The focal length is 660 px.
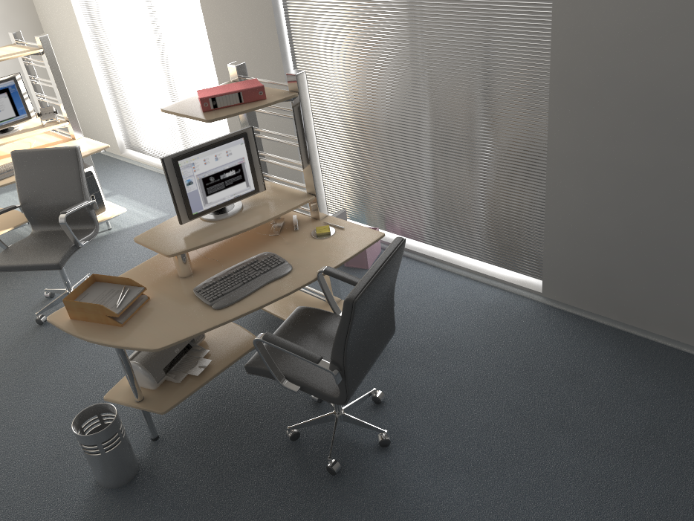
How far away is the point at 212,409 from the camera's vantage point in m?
3.59

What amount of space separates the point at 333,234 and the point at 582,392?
1.52 metres

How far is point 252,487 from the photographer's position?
3.11m

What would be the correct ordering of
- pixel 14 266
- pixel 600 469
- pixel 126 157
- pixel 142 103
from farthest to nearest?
1. pixel 126 157
2. pixel 142 103
3. pixel 14 266
4. pixel 600 469

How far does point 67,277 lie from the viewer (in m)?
4.56

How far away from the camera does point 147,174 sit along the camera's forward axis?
6.52 meters

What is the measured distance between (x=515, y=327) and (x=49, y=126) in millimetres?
3945

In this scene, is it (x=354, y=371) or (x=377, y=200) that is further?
(x=377, y=200)

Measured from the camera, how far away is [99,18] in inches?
238

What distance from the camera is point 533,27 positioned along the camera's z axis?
3.31 m

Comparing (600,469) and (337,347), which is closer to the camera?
(337,347)

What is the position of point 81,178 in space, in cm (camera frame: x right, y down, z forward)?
(-176, -54, 437)

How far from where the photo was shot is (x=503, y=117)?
3.68 meters

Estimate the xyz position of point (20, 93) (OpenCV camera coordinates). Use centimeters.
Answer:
(-259, -132, 522)

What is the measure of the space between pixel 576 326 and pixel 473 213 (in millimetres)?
933

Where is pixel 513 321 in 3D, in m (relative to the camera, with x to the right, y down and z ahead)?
(0.98, 0.36, 3.90)

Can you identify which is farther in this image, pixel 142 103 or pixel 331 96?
pixel 142 103

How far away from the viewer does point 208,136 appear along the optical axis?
5766 millimetres

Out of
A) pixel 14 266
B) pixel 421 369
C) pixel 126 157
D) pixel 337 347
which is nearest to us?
pixel 337 347

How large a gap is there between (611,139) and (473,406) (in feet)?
4.93

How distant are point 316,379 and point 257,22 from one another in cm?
277

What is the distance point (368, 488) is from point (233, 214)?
1560 mm

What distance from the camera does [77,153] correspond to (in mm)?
4330
